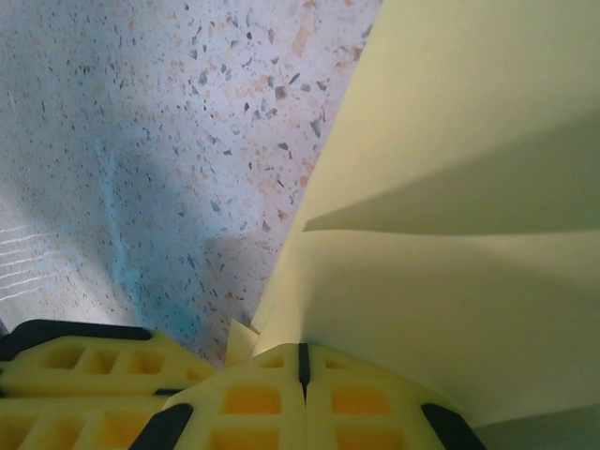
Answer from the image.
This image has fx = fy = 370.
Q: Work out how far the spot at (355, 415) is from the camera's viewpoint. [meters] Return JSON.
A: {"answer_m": 0.059}
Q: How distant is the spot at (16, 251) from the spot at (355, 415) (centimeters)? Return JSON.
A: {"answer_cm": 37.4}
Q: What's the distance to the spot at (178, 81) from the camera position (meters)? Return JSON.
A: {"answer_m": 0.105}
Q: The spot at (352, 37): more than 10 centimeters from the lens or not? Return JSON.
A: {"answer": false}
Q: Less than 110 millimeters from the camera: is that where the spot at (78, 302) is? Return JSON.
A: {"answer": false}
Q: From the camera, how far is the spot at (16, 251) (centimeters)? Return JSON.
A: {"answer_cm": 32.5}
